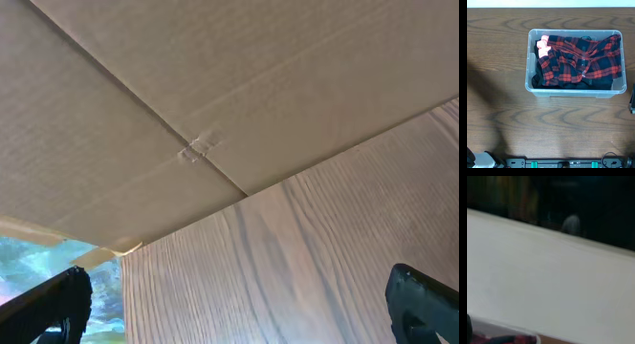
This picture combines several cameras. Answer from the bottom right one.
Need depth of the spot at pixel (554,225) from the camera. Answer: Approx. 62.9 cm.
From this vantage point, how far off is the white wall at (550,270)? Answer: Approx. 63.9 cm.
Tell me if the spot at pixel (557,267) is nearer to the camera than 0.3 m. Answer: No.
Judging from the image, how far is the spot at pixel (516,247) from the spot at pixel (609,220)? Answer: Approx. 33.6 cm.
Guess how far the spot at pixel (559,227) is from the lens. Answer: Approx. 62.8 cm.
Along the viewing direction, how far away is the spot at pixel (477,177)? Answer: Approx. 64.0 cm.
